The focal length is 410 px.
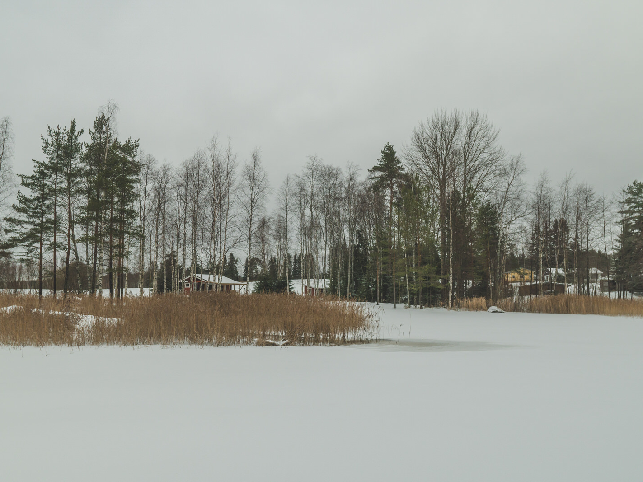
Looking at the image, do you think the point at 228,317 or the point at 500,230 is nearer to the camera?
the point at 228,317

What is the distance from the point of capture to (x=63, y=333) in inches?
311

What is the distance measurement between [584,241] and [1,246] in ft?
132

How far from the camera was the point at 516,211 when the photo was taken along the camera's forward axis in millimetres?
29685

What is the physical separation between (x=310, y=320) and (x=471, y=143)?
17032 mm

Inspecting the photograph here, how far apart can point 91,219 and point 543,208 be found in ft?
102

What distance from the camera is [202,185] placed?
27.5 meters

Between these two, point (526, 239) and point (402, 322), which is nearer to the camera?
point (402, 322)

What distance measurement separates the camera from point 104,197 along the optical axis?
1911 cm

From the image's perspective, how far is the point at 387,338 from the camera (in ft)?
31.4

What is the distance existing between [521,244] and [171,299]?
1267 inches

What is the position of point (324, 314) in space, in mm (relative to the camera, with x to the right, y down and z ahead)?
(71, 1770, 9806)

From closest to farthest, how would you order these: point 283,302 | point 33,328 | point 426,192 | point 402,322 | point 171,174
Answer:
1. point 33,328
2. point 283,302
3. point 402,322
4. point 426,192
5. point 171,174

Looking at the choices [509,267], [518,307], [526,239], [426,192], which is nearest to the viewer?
[518,307]

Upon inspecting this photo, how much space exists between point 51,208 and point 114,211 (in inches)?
158

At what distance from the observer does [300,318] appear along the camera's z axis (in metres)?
8.93

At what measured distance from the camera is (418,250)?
22.9 m

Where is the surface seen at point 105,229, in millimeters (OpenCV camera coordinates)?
(-10116, -528, 18774)

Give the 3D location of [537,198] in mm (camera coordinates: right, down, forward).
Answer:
(16656, -3236, 32086)

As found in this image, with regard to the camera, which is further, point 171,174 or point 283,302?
point 171,174

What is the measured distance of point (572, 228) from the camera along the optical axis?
33.9 m

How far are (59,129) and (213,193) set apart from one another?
8.89m

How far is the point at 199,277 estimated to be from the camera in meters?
41.8
